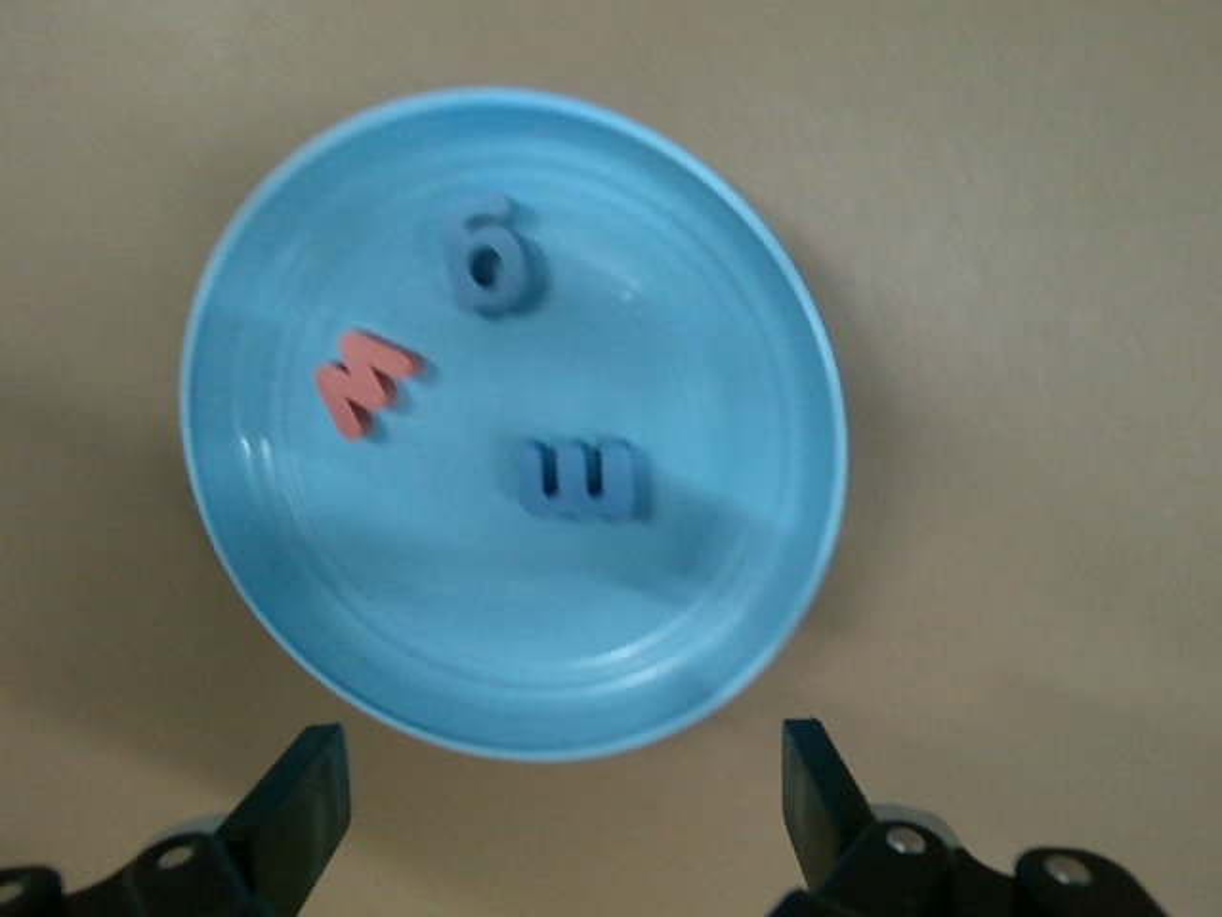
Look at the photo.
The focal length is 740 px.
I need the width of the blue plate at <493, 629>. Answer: 19.4 centimeters
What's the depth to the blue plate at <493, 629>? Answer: 24.8 centimeters
